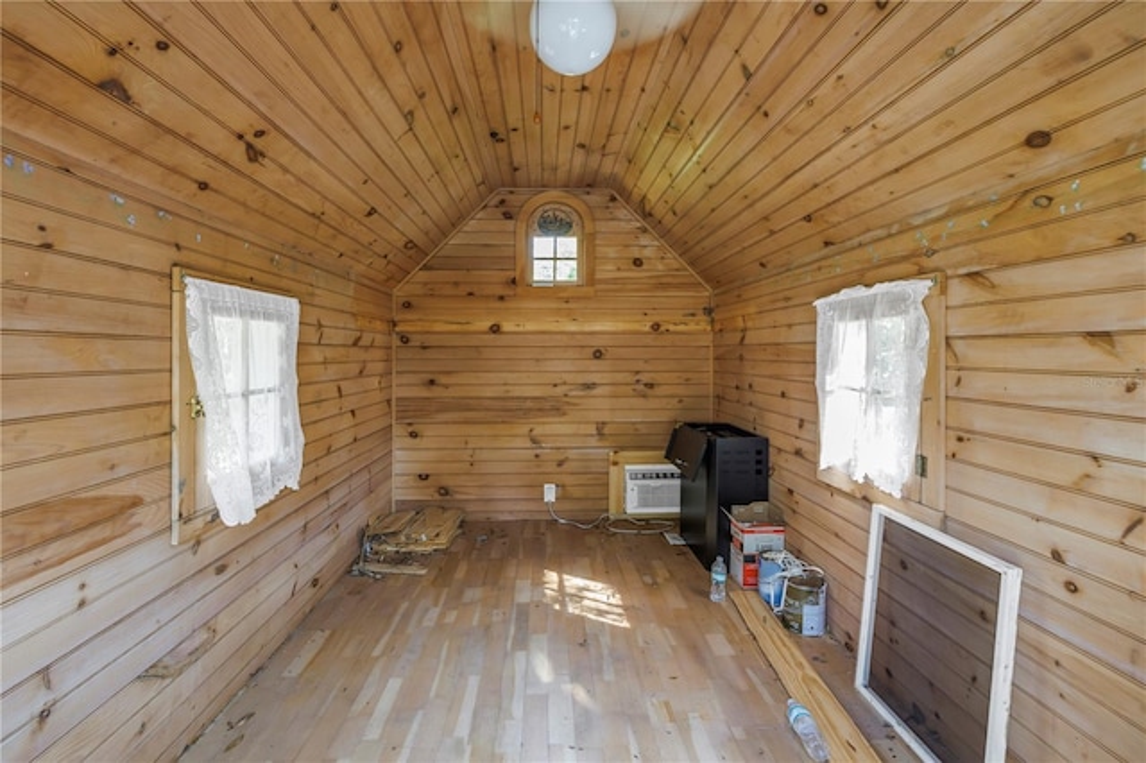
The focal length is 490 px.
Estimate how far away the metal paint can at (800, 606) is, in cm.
262.1
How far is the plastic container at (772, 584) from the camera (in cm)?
285.3
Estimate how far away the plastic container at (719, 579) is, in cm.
304.1
